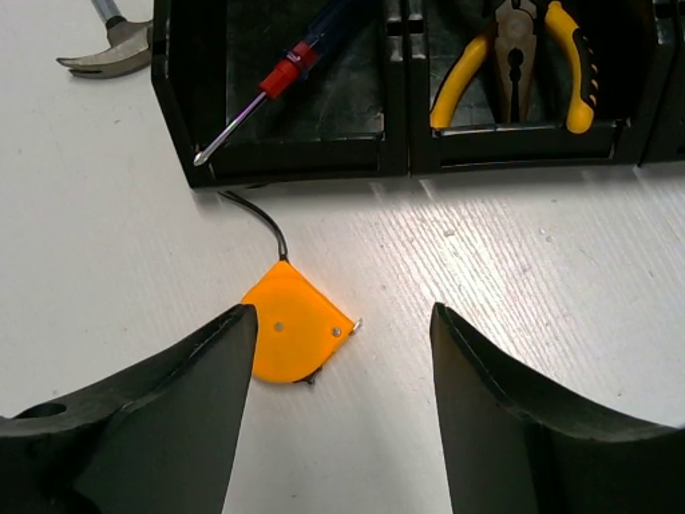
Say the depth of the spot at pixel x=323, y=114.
316 mm
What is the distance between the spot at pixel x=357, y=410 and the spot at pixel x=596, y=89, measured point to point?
205 mm
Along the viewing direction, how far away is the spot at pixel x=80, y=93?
344 mm
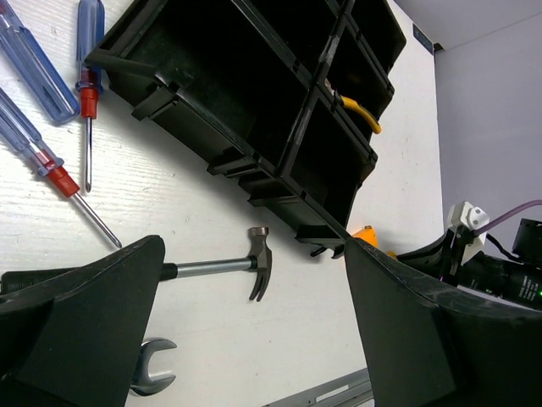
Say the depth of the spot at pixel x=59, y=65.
265 mm
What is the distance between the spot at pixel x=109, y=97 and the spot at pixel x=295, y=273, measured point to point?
285 mm
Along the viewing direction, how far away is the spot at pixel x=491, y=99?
773 mm
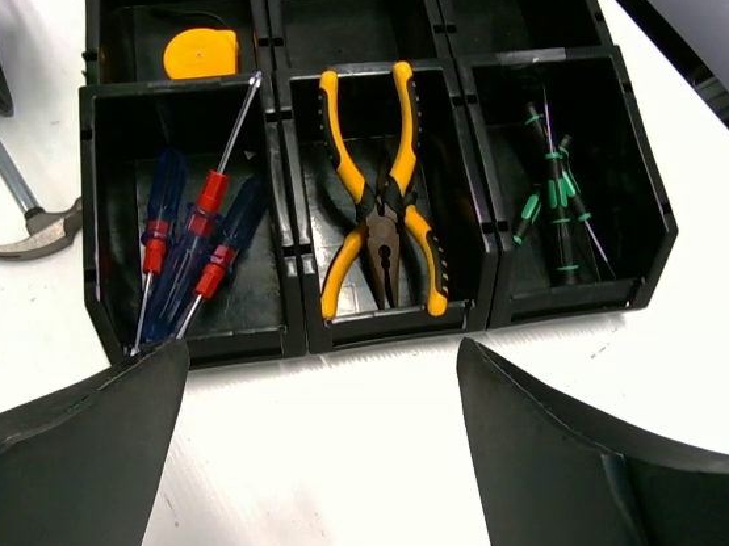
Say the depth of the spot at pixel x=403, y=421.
351 mm
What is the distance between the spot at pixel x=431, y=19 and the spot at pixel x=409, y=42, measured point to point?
54 mm
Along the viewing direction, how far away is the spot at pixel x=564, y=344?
383 mm
